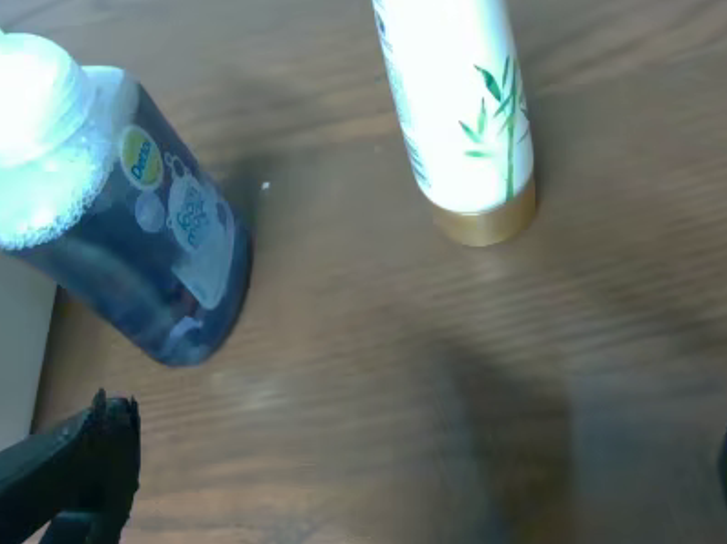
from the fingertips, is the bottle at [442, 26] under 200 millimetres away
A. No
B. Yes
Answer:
B
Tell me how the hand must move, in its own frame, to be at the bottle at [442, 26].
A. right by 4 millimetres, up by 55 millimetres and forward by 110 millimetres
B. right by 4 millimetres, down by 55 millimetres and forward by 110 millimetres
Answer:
A
